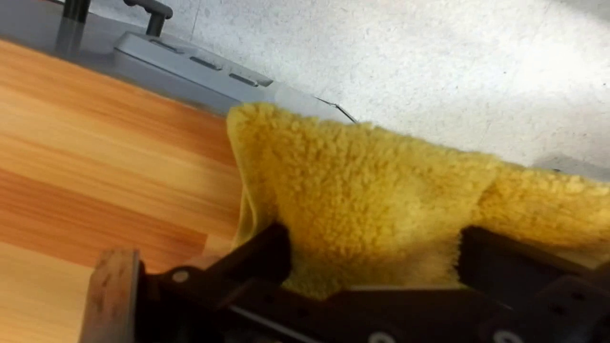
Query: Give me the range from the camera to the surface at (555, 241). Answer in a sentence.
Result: From the viewpoint of this photo, the surface at (555, 241) is 4.8 inches away.
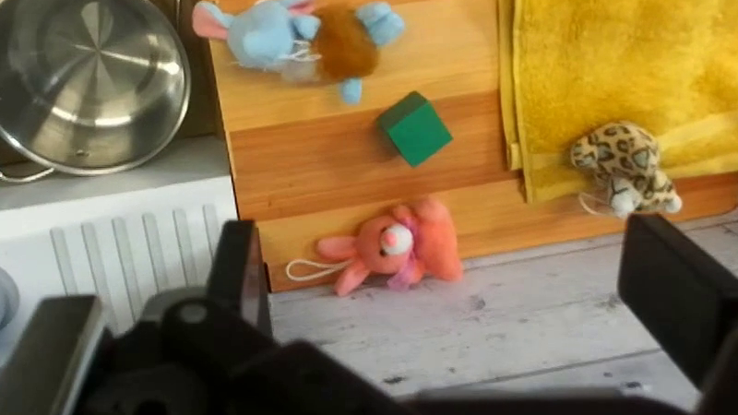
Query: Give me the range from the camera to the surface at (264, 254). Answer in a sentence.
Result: From the viewpoint of this photo, the surface at (264, 254) is 16.8 inches away.
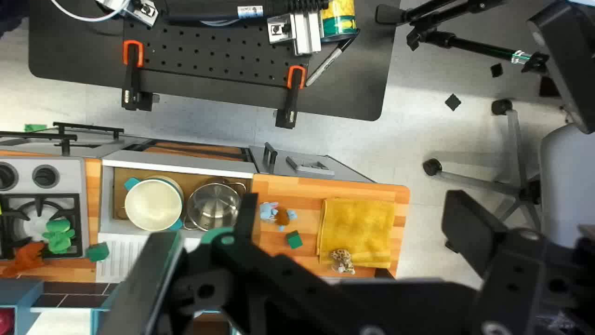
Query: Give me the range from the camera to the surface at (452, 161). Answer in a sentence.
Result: From the viewpoint of this photo, the surface at (452, 161) is 58.0 inches away.
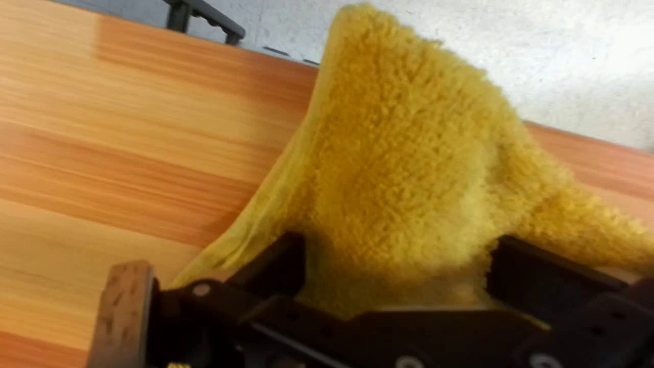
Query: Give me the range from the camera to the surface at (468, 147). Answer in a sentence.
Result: From the viewpoint of this photo, the surface at (468, 147) is 4.7 inches away.
